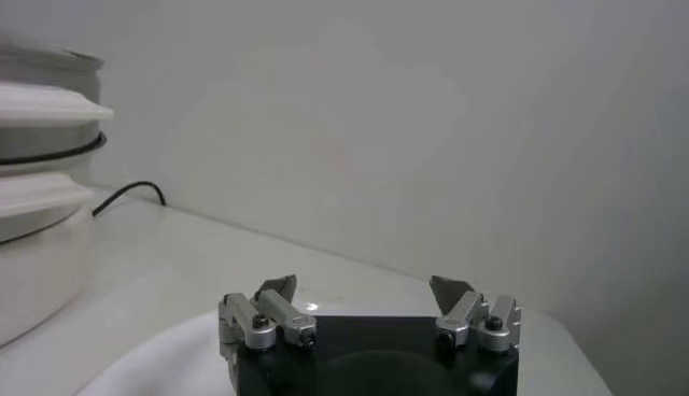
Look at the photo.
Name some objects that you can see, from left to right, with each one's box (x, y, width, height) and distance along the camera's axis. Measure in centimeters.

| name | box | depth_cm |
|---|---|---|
| white stacked container | [0, 38, 112, 307] | 21.1 |
| white plate | [79, 293, 531, 103] | 27.7 |

